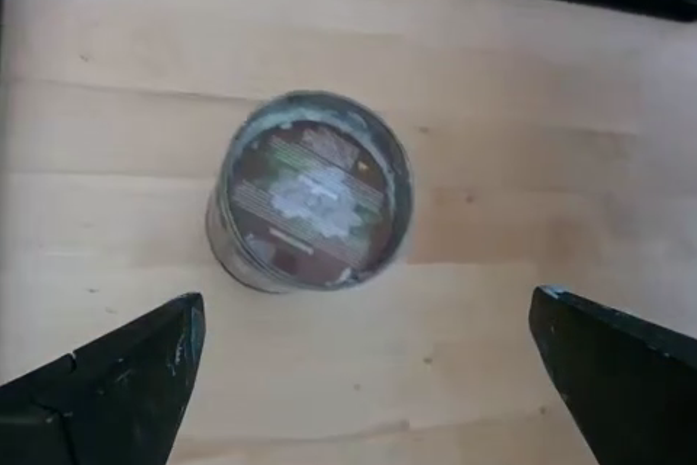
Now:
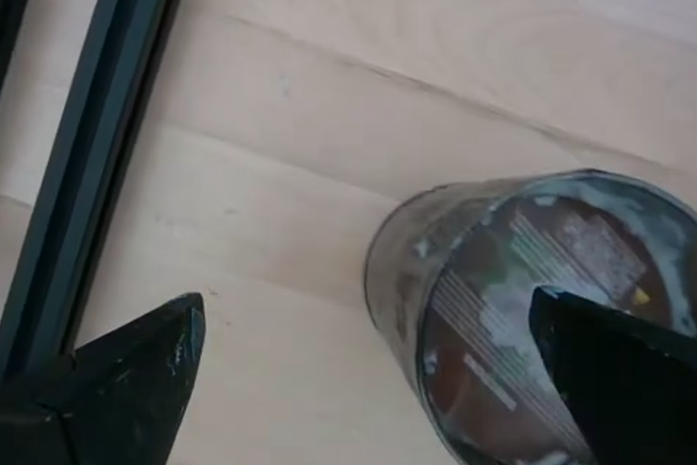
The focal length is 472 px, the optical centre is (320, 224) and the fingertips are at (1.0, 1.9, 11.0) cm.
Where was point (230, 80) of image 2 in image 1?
[58, 127]
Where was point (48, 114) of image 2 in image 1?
out of view
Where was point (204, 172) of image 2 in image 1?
[57, 201]
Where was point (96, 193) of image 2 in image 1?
out of view
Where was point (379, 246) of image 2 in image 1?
[210, 213]
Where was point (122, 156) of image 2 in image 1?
out of view
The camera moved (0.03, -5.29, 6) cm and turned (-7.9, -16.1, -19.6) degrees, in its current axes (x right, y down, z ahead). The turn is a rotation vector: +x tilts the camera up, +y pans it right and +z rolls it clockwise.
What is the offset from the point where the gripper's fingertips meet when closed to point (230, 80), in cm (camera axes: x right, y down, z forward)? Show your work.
Same point in image 1: (58, 127)
Lens distortion: small
Corrected for the turn = (58, 127) rotated by (7.9, 16.1, 19.6) degrees = (256, 13)
Shift in y = 13 − 80 = -67 px
Pixels from centre = 13 − 224 = -211 px
Depth = (focal length × move down − pixels from centre × move ahead) / shift = (472 × (-5.29) − (-211) × 6) / (-67) = (-2496.88 − (-1266)) / (-67) = -1230.88 / (-67) = 18.4 cm
Right of the camera = (x − centre x) × depth / focal length = (230 − 320) × 18.4 / 472 = -3.5 cm
Down from the camera = (y − centre y) × depth / focal length = (80 − 224) × 18.4 / 472 = -5.6 cm
Offset = (right, down, depth) − fingertips = (-3.5, -5.6, 18.4) − (1.0, 1.9, 11.0) = (-4.5, -7.5, 7.4) cm
Would closing now pinch that exact spot? no
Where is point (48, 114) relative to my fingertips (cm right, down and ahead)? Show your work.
Same point in image 1: out of view, so can't triangulate
Depth ≈ 17.2 cm
Right of the camera = (x − centre x) × depth / focal length = (48 − 320) × 17.2 / 472 = -9.9 cm
Down from the camera = (y − centre y) × depth / focal length = (114 − 224) × 17.2 / 472 = -4.0 cm
Offset = (right, down, depth) − fingertips = (-9.9, -4.0, 17.2) − (1.0, 1.9, 11.0) = (-10.9, -5.9, 6.2) cm
Would closing now pinch that exact spot? no
